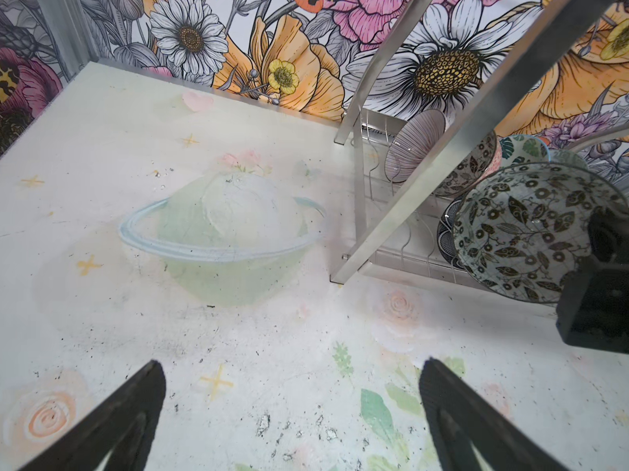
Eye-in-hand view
Question: Depth check: which is nearer the camera, the point at 295,324 or the point at 284,77?
Answer: The point at 295,324

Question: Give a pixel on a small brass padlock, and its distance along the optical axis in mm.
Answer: Not in view

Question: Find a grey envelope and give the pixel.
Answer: Not in frame

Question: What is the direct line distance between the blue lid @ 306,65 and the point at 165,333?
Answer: Blue lid not found

